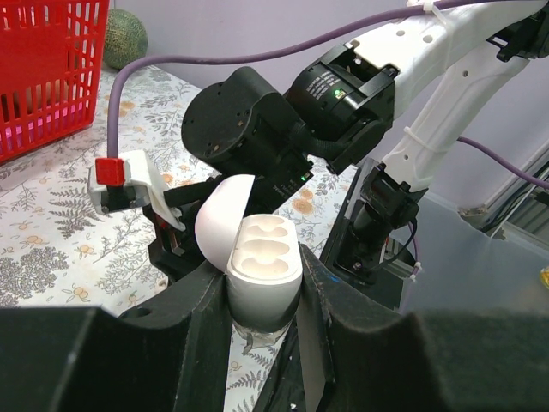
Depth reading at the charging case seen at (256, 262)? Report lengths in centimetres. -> 10.5 cm.
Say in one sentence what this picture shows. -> A gripper holds an open white case in front of another robot arm, over a table with a floral cloth.
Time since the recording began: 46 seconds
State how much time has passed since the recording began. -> 46 seconds
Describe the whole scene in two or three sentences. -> Dark gripper fingers hold a small white rounded case with its lid open and shaped hollows inside. Behind it, a black and white robot arm with a purple cable reaches over a table covered with a floral-patterned cloth. A red plastic basket and a round, rough-skinned greenish object sit toward the back left.
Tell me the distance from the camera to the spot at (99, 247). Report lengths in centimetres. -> 42.3 cm.
